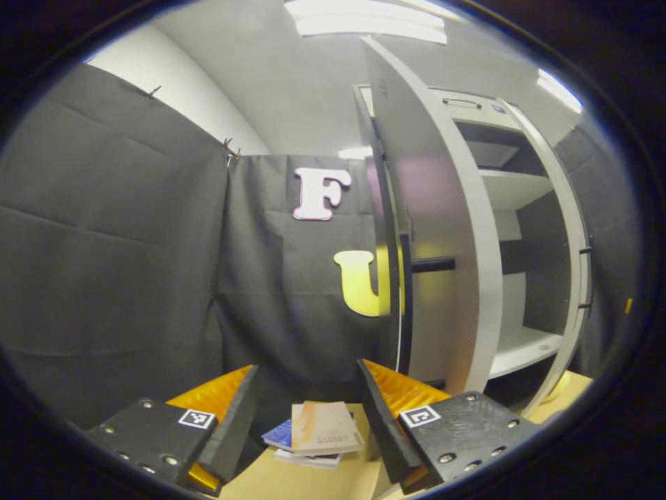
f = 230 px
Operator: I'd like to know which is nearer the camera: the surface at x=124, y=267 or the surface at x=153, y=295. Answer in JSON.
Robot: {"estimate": "surface at x=124, y=267"}
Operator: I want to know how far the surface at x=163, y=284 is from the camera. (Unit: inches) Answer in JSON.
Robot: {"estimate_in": 22.5}
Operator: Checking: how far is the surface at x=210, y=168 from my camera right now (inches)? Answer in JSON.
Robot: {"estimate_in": 35.2}
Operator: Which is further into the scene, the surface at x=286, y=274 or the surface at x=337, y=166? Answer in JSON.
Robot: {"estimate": "surface at x=337, y=166"}
